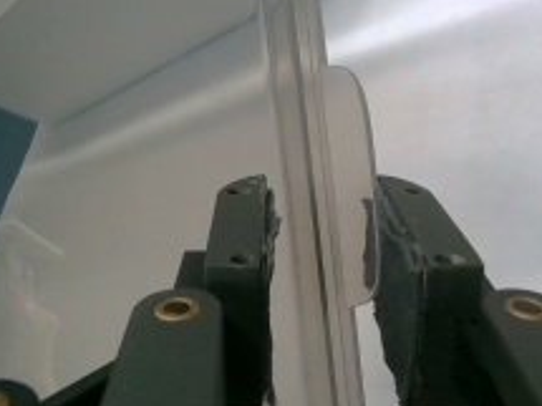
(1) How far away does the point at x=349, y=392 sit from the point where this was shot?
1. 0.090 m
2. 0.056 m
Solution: 1
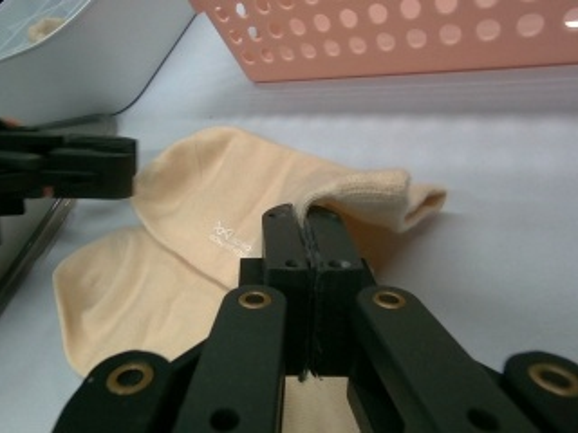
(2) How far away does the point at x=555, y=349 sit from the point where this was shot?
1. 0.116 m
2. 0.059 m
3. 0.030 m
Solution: 1
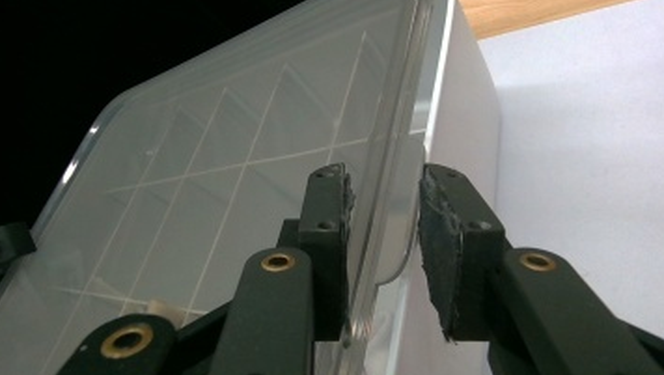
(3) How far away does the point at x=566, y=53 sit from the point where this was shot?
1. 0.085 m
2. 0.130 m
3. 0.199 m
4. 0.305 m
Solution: 3
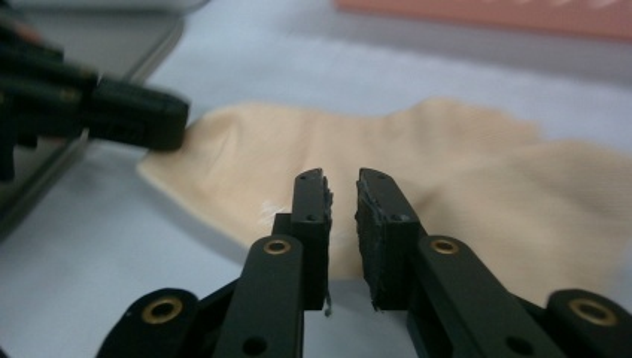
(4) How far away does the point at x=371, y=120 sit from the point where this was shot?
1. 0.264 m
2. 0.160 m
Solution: 2
